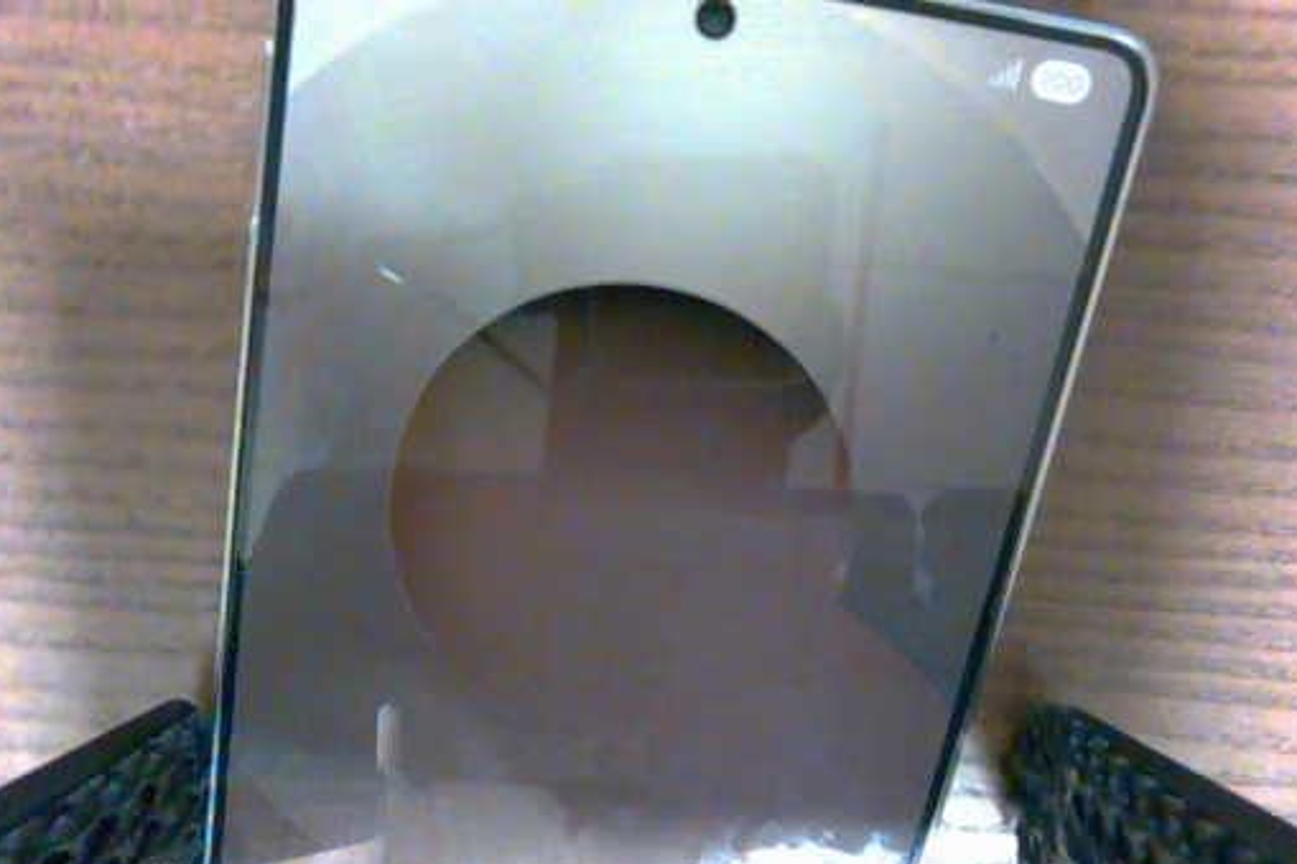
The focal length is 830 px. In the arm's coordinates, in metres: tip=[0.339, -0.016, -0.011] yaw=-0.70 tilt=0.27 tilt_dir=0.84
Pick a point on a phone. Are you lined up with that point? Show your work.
Phone: pixel (684, 240)
Where the gripper would land: (616, 752)
Gap right in the image: about 0.006 m
Gap up in the image: about 0.058 m
Image right, in the arm's axes = (cos(yaw), sin(yaw)) = (cos(-0.70), sin(-0.70)) = (0.765, -0.644)
Image up, in the arm's axes = (-sin(yaw), cos(yaw)) = (0.644, 0.765)
Move = gap right * image right + gap up * image up = 0.006 * (0.765, -0.644) + 0.058 * (0.644, 0.765) = (0.042, 0.041) m
Goal = tip + move = (0.339, -0.016) + (0.042, 0.041) = (0.381, 0.025) m
Distance to move = sqrt(0.042^2 + 0.041^2) = 0.059 m
Lined up (within 0.02 m)? 0.059 >= 0.02, so no
